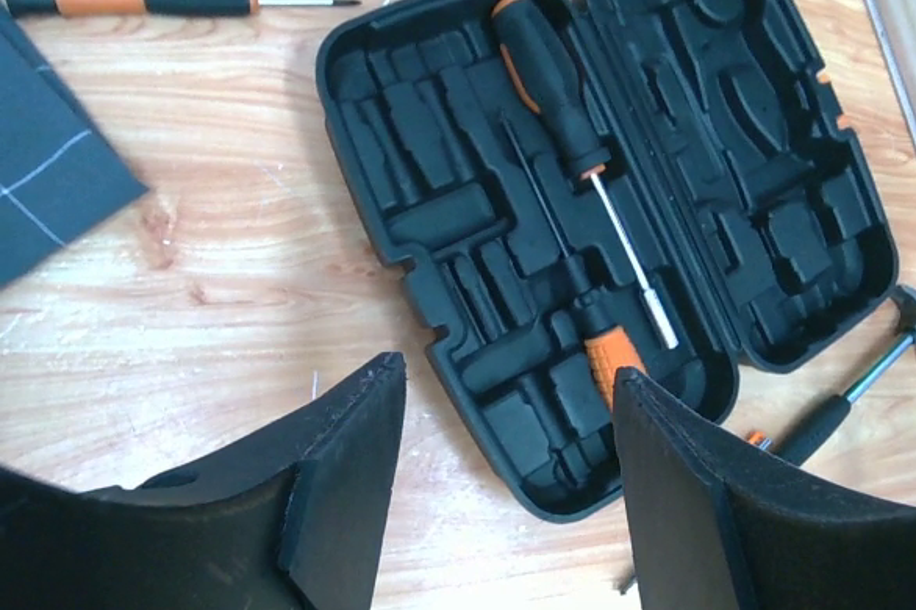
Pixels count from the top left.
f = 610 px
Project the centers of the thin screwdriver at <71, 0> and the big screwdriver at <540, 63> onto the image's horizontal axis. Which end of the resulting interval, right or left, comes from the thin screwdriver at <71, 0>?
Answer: left
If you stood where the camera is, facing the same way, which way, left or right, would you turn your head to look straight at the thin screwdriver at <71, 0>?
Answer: left
